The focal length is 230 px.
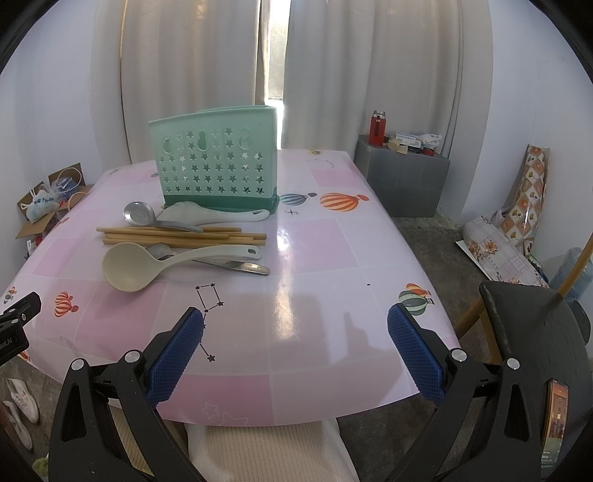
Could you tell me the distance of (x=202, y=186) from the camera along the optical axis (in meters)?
0.291

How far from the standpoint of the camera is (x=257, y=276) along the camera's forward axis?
21.9 cm

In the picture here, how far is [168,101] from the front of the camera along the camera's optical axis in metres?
0.939

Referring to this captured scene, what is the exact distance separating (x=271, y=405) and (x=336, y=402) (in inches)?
1.74

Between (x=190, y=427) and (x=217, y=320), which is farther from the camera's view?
(x=217, y=320)

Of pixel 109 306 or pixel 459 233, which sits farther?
pixel 459 233

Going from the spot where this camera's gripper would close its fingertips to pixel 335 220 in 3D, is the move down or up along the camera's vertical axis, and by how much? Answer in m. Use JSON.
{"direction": "up", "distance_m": 0.070}

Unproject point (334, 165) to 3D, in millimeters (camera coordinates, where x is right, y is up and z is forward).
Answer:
(90, 178, 488)

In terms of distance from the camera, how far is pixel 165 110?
0.970 meters

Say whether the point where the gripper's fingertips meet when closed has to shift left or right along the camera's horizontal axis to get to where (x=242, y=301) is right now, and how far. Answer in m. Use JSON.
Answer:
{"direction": "left", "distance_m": 0.047}

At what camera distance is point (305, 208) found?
0.328m

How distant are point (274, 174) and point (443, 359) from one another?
10.90 inches

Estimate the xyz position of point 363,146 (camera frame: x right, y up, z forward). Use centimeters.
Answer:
(35.5, 50.6, 106.1)

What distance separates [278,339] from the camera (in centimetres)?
16.6

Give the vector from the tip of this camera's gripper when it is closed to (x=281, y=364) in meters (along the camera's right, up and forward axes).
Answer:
(-0.011, -0.050, 0.021)

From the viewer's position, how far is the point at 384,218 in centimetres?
31.9

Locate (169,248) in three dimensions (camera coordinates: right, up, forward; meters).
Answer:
(-0.151, -0.004, 0.248)

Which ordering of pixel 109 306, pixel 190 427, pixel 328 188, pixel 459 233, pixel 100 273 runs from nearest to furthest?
pixel 190 427 < pixel 109 306 < pixel 100 273 < pixel 328 188 < pixel 459 233

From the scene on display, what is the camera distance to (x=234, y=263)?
0.228 meters

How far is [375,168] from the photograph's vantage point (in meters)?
1.040

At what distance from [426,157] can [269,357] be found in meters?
1.256

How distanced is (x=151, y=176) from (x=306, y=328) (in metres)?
0.491

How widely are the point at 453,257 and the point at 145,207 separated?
1292mm

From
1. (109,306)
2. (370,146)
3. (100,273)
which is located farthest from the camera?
(370,146)

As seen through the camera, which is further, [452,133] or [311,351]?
[452,133]

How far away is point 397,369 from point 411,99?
1.506 m

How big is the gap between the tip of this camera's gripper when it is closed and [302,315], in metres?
0.061
